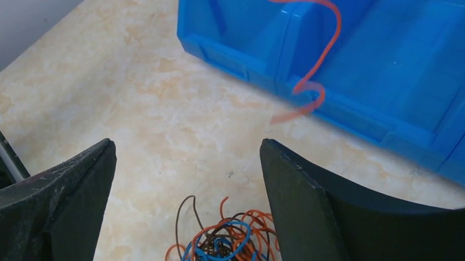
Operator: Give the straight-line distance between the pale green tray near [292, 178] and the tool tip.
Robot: Not in frame
Operator: What is the lateral distance, with direction, from the gripper tips to the blue three-compartment bin near [400, 26]?
Robot: 25.0cm to the right
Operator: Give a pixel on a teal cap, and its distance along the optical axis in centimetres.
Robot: No teal cap in this image
